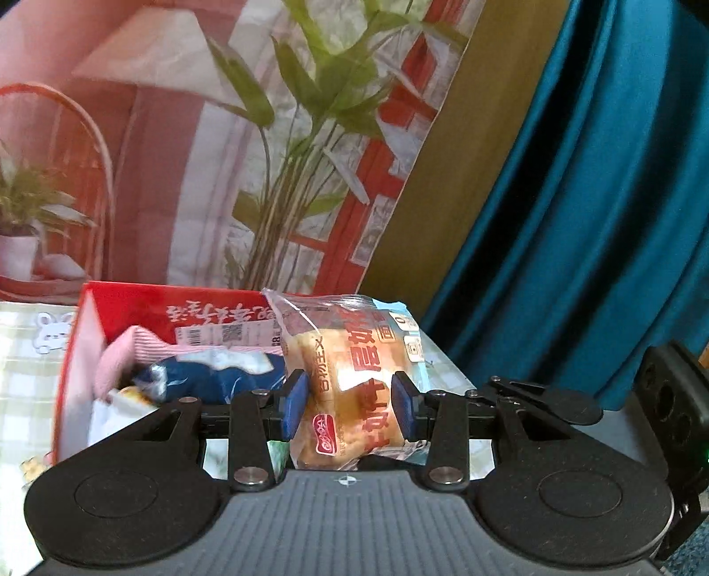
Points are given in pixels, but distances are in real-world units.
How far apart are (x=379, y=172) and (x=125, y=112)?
0.43 meters

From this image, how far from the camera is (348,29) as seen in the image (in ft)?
1.25

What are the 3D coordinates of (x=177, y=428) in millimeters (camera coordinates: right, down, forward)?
(-44, 34, 73)

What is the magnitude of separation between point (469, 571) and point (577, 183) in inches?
26.17

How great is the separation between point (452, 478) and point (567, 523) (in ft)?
0.09

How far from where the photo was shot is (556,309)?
1.698 ft

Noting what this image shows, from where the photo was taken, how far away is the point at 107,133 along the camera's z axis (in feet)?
1.10

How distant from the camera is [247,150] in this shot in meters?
0.45

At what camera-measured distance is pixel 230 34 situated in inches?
12.96

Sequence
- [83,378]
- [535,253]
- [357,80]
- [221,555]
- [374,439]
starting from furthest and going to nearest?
[535,253] > [357,80] > [83,378] > [374,439] > [221,555]

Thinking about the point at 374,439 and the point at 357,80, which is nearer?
the point at 374,439

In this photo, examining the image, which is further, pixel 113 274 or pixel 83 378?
pixel 113 274

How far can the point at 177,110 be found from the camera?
0.37 meters

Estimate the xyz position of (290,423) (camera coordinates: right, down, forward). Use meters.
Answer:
(-0.018, 0.039, 0.096)

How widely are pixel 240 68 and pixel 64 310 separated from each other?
0.43m

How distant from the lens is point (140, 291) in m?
0.28

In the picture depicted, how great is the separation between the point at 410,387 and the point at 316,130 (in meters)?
0.46

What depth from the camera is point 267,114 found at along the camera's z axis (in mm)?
427

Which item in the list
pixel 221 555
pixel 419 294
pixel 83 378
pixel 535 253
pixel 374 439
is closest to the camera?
pixel 221 555

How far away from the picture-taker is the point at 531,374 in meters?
0.55

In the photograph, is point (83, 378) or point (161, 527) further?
point (83, 378)

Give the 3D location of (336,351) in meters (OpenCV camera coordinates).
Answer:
(-0.005, 0.024, 0.147)

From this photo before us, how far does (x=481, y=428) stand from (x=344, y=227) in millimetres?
537
